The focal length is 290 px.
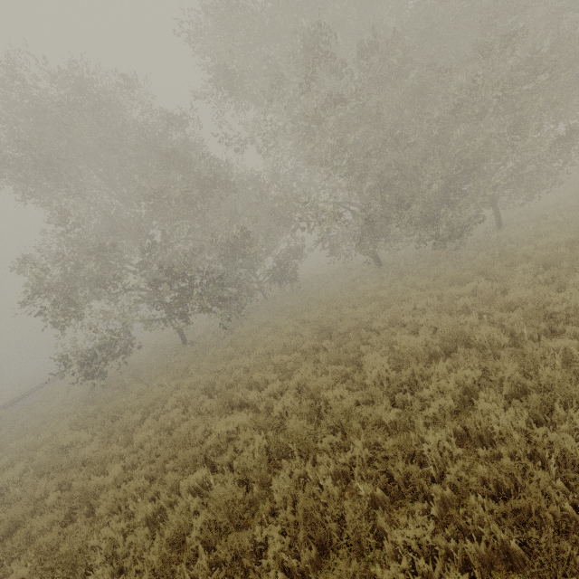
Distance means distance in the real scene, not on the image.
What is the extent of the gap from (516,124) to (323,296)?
11.8 metres

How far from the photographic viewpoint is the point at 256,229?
2347 cm

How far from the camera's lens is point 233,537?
3.71 m

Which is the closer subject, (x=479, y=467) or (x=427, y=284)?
(x=479, y=467)

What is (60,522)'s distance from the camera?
6.02 meters

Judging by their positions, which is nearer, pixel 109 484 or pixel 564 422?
pixel 564 422

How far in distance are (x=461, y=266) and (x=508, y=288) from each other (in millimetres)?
4145

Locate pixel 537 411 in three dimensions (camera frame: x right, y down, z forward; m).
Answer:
(3.46, 1.70, 4.04)

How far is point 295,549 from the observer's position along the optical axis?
373cm

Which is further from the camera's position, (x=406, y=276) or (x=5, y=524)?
(x=406, y=276)

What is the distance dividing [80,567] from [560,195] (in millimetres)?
27652

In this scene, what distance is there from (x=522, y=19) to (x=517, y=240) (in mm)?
8785

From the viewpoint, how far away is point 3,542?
6445 mm

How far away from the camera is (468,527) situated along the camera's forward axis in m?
3.13

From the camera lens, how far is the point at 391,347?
8055 mm

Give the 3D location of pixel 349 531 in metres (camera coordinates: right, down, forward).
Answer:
(0.70, 2.83, 3.39)

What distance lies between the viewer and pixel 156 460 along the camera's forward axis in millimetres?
6457

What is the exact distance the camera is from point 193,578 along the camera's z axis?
3.83 meters

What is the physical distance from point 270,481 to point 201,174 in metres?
14.2

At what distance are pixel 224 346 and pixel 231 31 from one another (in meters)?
15.9

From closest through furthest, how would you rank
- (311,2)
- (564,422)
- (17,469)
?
1. (564,422)
2. (17,469)
3. (311,2)

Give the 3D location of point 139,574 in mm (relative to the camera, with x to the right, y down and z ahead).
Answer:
(-2091, 3986, 4043)

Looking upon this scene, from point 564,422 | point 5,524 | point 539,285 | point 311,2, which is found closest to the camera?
point 564,422
